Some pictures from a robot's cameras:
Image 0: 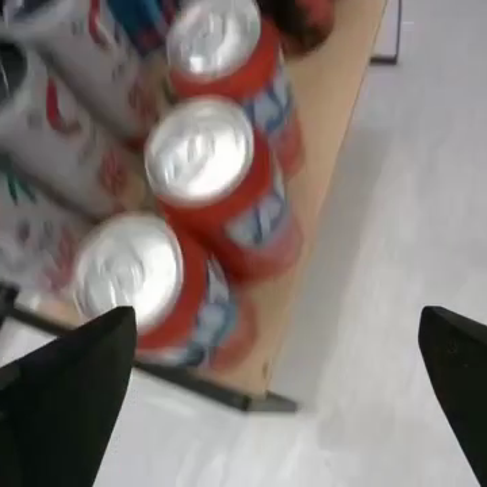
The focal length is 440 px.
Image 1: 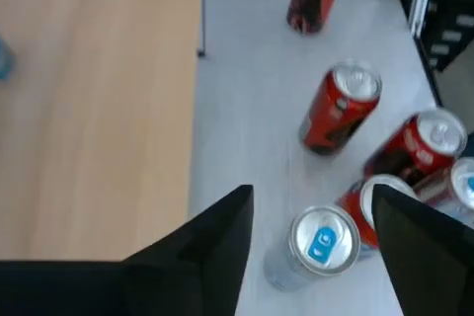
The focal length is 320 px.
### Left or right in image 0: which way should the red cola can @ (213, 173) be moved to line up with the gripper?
right

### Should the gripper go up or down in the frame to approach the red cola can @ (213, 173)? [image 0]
up

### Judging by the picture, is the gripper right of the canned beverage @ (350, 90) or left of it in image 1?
left

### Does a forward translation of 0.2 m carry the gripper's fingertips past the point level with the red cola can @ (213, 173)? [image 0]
yes

